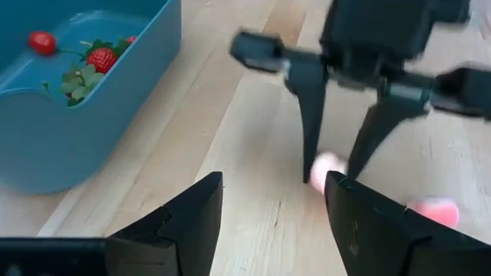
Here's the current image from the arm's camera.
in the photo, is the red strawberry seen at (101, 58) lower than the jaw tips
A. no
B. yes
A

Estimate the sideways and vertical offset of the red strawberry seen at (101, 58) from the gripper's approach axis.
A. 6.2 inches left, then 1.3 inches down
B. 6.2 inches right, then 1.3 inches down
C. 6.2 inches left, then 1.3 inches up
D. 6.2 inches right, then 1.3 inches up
C

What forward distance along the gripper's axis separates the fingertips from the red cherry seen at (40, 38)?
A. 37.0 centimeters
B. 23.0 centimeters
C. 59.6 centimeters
B

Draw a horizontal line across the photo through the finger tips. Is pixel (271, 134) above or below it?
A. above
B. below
A

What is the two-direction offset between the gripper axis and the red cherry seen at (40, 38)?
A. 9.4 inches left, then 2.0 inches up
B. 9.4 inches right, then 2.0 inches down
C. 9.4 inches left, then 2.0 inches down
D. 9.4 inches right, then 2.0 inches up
A

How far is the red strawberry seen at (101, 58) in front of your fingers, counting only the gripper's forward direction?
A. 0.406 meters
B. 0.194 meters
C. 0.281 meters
B

